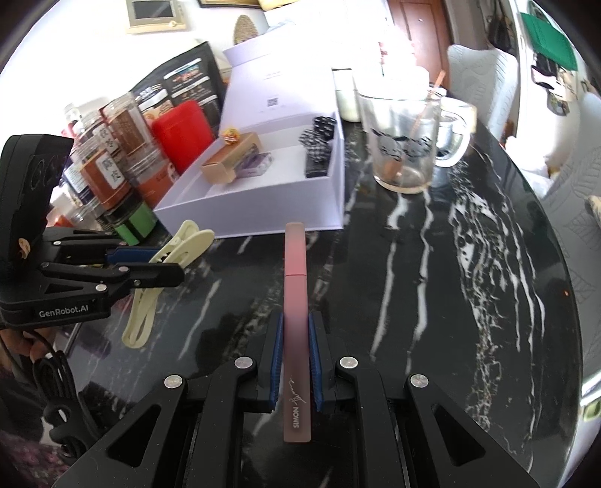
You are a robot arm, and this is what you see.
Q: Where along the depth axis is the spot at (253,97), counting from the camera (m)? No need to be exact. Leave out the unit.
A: 0.36
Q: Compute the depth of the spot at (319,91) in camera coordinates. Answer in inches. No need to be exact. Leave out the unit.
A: 13
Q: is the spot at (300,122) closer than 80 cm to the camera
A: yes
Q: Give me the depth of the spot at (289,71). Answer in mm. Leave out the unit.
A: 342
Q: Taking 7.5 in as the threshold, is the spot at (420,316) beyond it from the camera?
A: no
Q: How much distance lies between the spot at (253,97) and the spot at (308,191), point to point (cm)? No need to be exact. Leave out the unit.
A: 31
